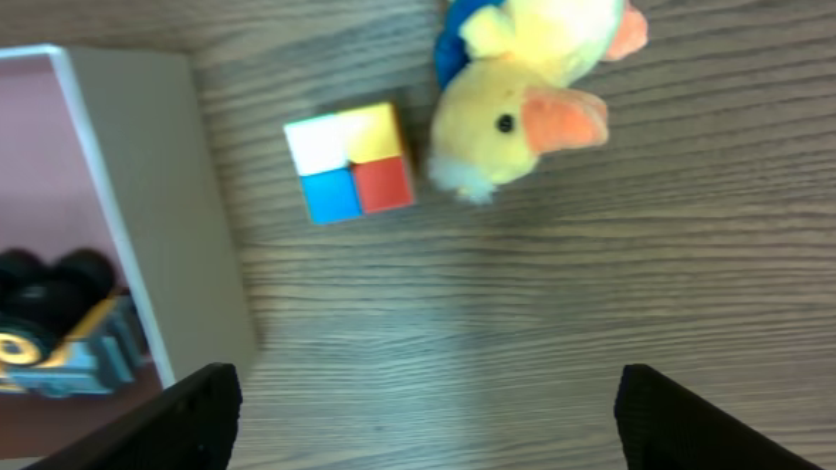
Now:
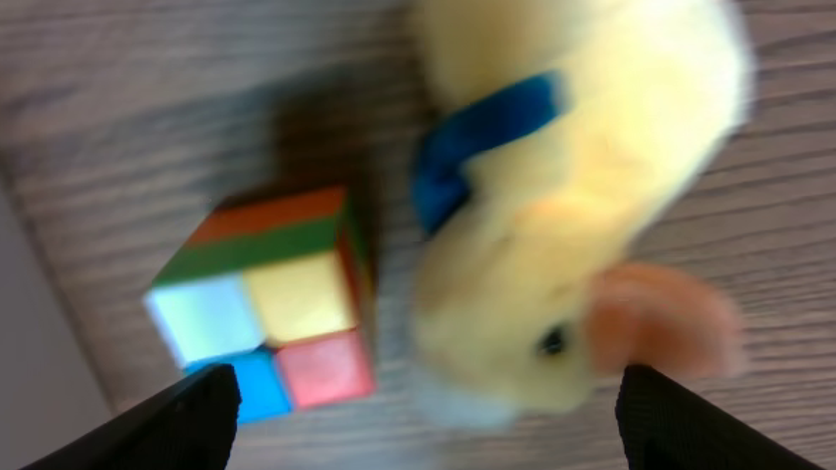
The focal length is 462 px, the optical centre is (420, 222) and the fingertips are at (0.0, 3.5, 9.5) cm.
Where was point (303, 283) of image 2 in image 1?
[371, 123]
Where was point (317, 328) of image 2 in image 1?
[378, 155]
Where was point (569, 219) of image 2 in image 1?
[515, 60]
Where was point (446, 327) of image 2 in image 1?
[448, 121]
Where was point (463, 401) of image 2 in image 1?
[457, 165]
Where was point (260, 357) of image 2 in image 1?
[344, 171]
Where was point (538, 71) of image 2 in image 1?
out of view
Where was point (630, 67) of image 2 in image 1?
out of view
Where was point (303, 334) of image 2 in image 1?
[369, 159]
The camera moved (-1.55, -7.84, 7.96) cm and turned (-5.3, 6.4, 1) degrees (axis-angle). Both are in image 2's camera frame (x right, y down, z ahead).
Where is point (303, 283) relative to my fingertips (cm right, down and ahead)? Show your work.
Match in image 1: (371, 123)
Lens distortion: small
Corrected for the turn = (371, 123) rotated by (5.3, -6.4, -1) degrees = (314, 76)
Parallax in y = 76 - 283 = -207 px
Pixels from centre = 76 - 222 = -146 px
Depth = (focal length * move down - pixels from centre * move ahead) / parallax = (462 * (-7.84) - (-146) * 7.96) / (-207) = (-3622.08 - (-1162.16)) / (-207) = -2459.92 / (-207) = 11.9 cm
Right of the camera = (x - centre x) * depth / focal length = (303 - 420) * 11.9 / 462 = -3.0 cm
Down from the camera = (y - centre y) * depth / focal length = (283 - 222) * 11.9 / 462 = 1.6 cm
Offset = (right, down, depth) - fingertips = (-3.0, 1.6, 11.9) - (0.0, 3.5, 9.5) = (-3.0, -1.9, 2.4) cm
Between the fingers? no
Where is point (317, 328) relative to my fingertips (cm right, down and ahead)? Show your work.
Match in image 1: (378, 155)
Lens distortion: small
Corrected for the turn = (378, 155) rotated by (5.3, -6.4, -1) degrees = (322, 110)
Parallax in y = 110 - 328 = -218 px
Pixels from centre = 110 - 222 = -112 px
Depth = (focal length * move down - pixels from centre * move ahead) / parallax = (462 * (-7.84) - (-112) * 7.96) / (-218) = (-3622.08 - (-891.52)) / (-218) = -2730.56 / (-218) = 12.5 cm
Right of the camera = (x - centre x) * depth / focal length = (317 - 420) * 12.5 / 462 = -2.8 cm
Down from the camera = (y - centre y) * depth / focal length = (328 - 222) * 12.5 / 462 = 2.9 cm
Offset = (right, down, depth) - fingertips = (-2.8, 2.9, 12.5) - (0.0, 3.5, 9.5) = (-2.8, -0.6, 3.0) cm
Between the fingers? no
